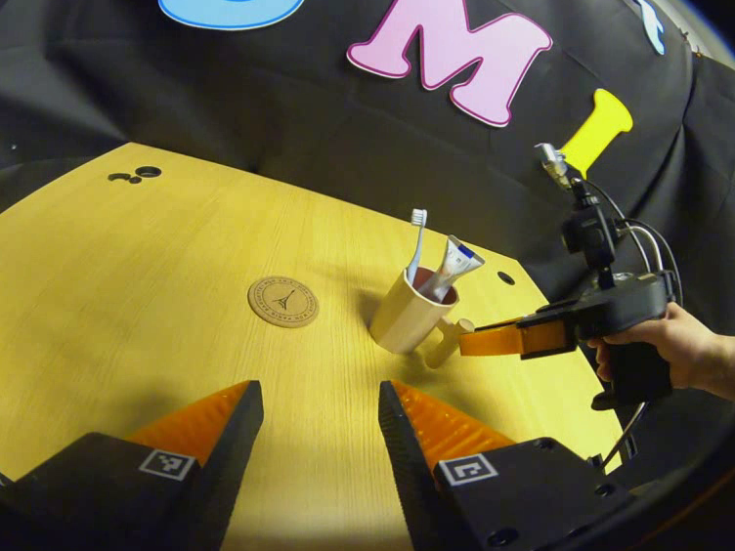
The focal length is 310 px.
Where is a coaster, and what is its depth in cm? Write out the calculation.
Pixel: (282, 301)
Edges: (249, 288), (316, 315)
Size in the image = √((316 - 249)² + (315 - 288)²) = 72 px
True size ≈ 8.9 cm
Depth = focal length · true size / size in the image = 310 · 8.9 / 72 = 38.3 cm
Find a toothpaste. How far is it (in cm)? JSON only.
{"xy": [460, 262], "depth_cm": 28.5}
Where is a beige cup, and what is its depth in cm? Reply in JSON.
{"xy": [409, 316], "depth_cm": 33.0}
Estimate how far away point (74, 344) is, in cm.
21.0
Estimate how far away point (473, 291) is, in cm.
55.1
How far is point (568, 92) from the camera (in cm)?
43.8
